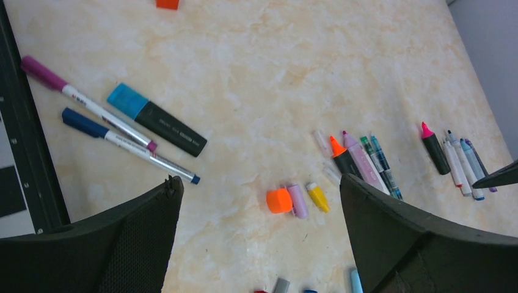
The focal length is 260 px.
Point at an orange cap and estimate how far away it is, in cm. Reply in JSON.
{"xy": [279, 201], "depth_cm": 28.9}
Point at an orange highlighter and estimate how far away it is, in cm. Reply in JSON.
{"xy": [342, 158], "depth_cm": 36.1}
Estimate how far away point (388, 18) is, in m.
0.545
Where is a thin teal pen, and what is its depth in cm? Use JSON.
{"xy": [394, 189], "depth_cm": 39.8}
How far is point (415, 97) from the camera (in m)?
0.503
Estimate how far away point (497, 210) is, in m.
0.510
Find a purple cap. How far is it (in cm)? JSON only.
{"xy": [35, 69], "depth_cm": 24.1}
